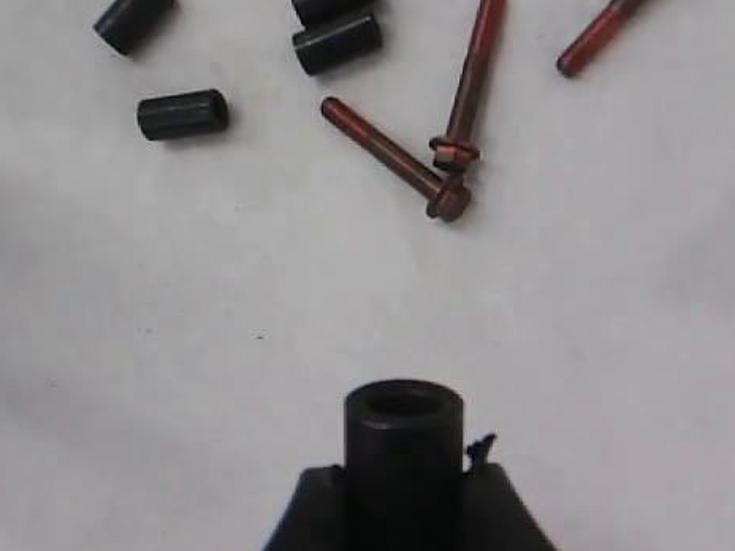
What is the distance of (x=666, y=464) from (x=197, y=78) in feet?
0.834

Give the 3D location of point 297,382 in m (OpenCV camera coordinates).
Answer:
(-0.030, 0.045, 0.328)

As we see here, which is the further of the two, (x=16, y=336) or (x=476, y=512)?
(x=16, y=336)

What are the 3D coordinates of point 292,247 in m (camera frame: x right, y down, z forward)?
(-0.032, -0.012, 0.334)

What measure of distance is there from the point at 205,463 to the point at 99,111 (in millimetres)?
166

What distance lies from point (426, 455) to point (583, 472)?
0.704ft

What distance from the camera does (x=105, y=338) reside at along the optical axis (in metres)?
0.351

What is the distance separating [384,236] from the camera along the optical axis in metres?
0.325

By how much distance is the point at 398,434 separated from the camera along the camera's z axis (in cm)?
10.3

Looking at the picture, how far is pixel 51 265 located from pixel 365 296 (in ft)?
0.483

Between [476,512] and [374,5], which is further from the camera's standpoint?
[374,5]

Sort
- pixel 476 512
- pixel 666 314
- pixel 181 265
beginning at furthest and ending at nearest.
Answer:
pixel 181 265 > pixel 666 314 > pixel 476 512

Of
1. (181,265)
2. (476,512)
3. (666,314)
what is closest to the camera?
(476,512)

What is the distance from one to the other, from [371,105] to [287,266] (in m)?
0.078

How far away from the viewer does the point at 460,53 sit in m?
0.324

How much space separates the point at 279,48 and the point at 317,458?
17.7cm

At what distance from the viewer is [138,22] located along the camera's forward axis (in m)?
0.345

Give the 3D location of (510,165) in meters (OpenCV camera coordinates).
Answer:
(0.059, -0.045, 0.315)

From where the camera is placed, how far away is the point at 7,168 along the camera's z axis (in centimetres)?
37.0

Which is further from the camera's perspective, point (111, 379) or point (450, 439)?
point (111, 379)

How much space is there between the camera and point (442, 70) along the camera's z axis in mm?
326

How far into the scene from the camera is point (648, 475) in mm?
292

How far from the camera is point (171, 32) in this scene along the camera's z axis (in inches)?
14.01
